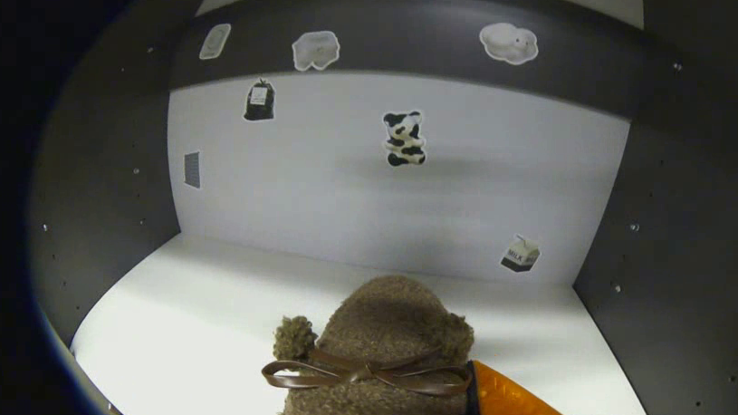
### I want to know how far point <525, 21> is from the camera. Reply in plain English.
Close to 175mm.

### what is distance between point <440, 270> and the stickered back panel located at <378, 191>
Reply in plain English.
Around 113mm.

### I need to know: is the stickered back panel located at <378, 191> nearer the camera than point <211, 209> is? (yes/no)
yes

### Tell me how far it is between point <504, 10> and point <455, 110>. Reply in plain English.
Around 121mm.

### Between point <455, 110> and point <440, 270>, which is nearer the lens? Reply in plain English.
The closer one is point <455, 110>.

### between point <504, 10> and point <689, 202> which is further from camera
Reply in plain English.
It would be point <504, 10>.

